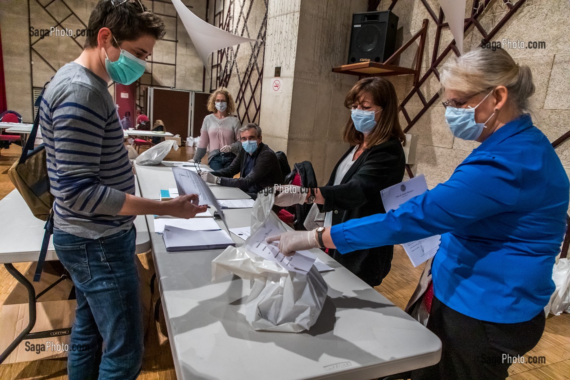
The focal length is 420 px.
For this image, determine the depth of the printed document at (395, 203).
=> 147.1 centimetres
What's the depth of the plastic bag on table at (272, 281) in this frame?
=> 114.2 centimetres
Range to the white latex glove at (295, 241)?
=> 118.1 centimetres
Out of the blue surgical face mask at (465, 121) and the woman in black blazer at (360, 173), which is closer in?
=> The blue surgical face mask
I'd like to know the width of the woman in black blazer at (360, 173).
=> 51.1 centimetres
